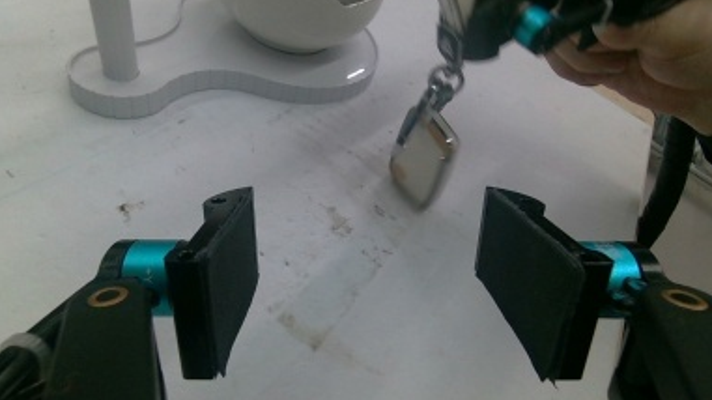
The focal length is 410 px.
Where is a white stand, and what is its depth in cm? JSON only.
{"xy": [204, 57], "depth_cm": 28.6}
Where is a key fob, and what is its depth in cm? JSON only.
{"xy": [427, 142], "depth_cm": 24.0}
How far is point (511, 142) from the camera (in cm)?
35.5
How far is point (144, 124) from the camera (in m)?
0.248
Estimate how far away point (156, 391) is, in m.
0.052
